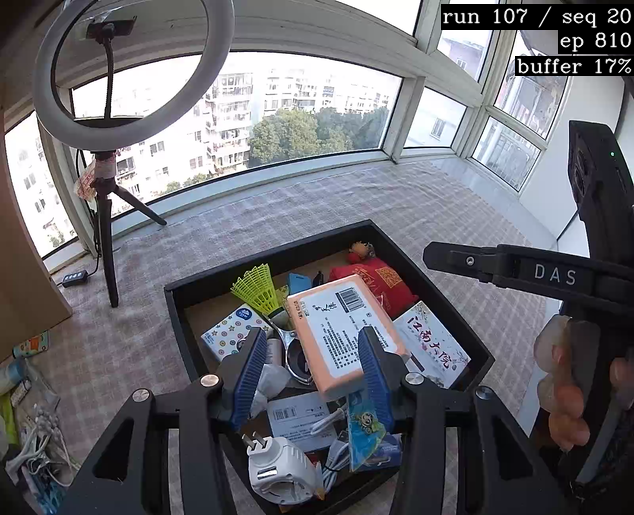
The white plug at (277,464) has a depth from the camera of 15.1 centimeters.
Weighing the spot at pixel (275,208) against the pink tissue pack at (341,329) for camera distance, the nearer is the pink tissue pack at (341,329).
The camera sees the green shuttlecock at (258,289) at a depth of 30.2 centimeters.
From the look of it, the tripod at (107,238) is 24.7 centimeters from the camera.
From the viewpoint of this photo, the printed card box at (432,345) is 28.3 centimeters away.
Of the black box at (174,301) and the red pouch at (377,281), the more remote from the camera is the red pouch.
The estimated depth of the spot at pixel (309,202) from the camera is 50.8 centimeters.
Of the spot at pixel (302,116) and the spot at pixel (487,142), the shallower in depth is the spot at pixel (302,116).
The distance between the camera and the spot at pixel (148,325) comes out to 27.5 centimeters.
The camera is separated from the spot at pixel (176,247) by 37.2 centimeters.
